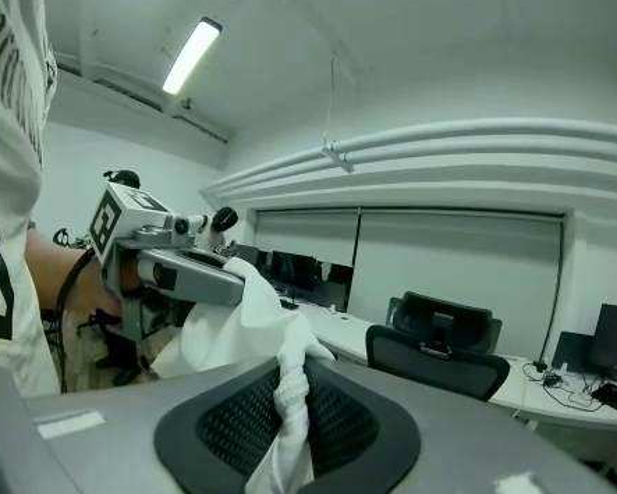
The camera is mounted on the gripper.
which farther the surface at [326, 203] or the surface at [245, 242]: surface at [245, 242]
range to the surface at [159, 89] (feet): 7.4
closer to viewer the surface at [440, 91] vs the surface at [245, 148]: surface at [440, 91]
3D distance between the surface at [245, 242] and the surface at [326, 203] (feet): 4.7
